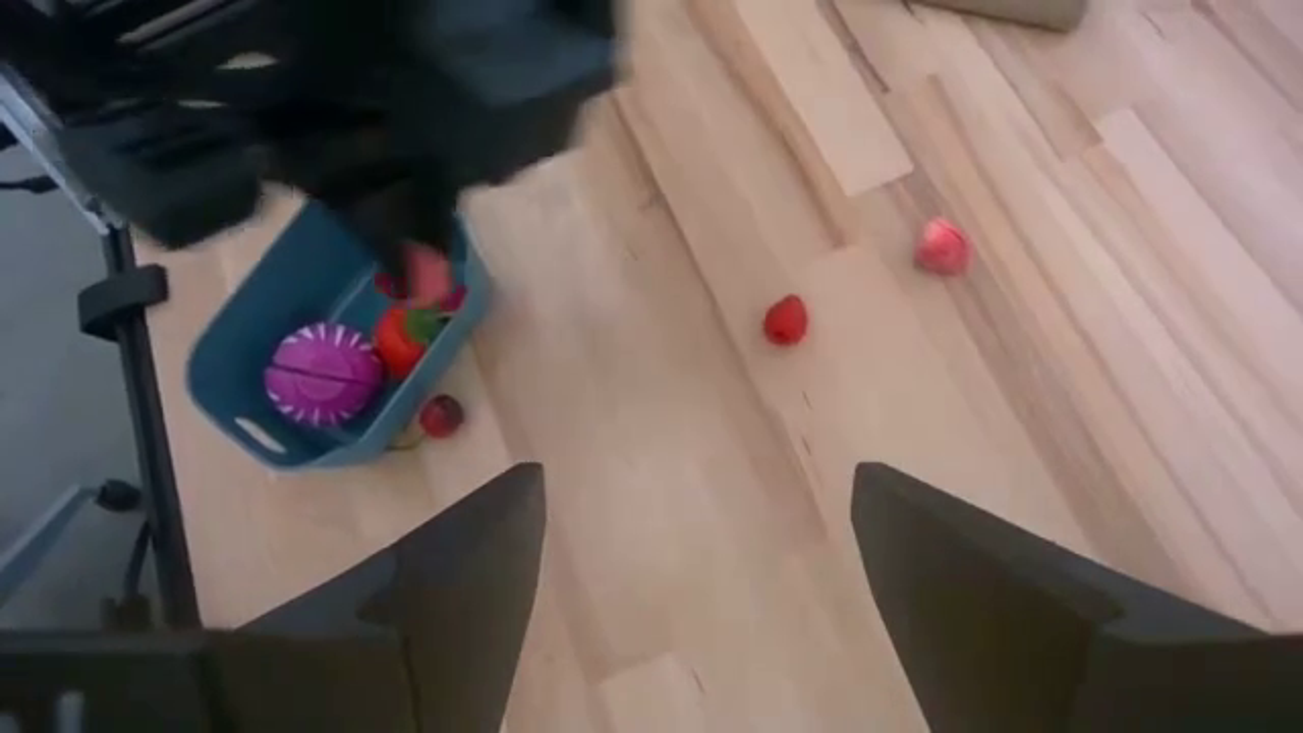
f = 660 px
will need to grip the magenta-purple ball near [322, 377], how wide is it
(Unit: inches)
2.2 inches

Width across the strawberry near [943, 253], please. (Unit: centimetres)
2.6 centimetres

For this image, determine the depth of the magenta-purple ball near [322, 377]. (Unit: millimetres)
344 millimetres

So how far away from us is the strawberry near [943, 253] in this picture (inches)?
13.4 inches

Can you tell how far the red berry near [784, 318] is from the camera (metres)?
0.346 metres

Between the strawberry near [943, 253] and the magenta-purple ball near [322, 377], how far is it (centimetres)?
33.0 centimetres

